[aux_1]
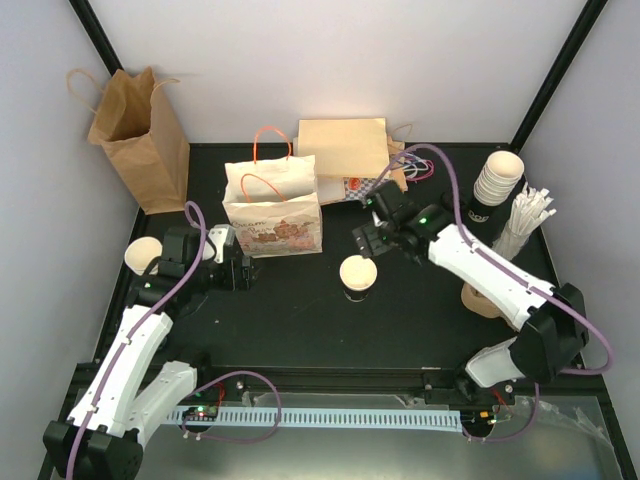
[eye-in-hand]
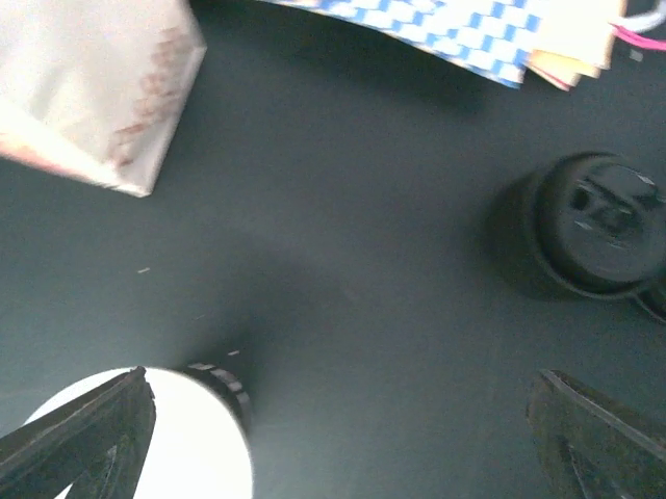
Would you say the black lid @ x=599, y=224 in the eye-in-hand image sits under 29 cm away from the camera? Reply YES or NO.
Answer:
YES.
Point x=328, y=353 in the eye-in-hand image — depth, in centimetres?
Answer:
26.3 cm.
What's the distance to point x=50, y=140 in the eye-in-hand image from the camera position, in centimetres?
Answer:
17.2 cm.
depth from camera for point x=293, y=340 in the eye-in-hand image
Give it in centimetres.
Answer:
26.2 cm.
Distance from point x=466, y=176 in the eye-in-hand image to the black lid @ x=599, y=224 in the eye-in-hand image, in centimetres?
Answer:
9.1 cm.
